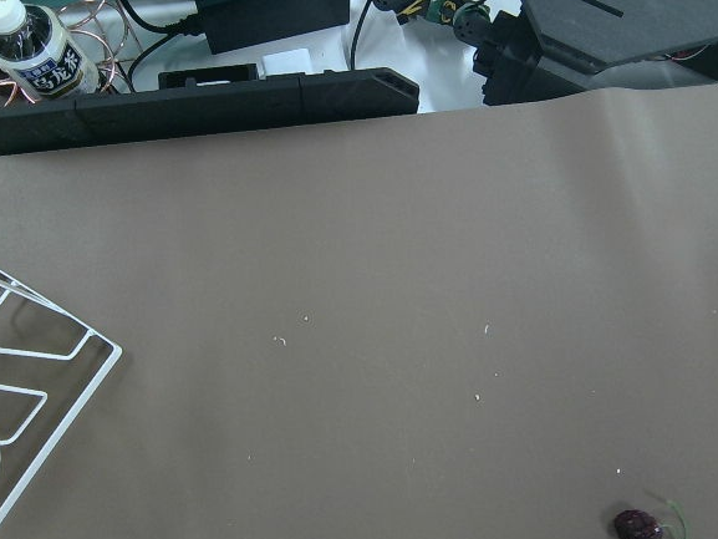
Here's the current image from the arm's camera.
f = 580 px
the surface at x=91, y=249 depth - 19 inches.
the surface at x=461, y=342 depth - 18 inches.
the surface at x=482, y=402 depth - 18 inches.
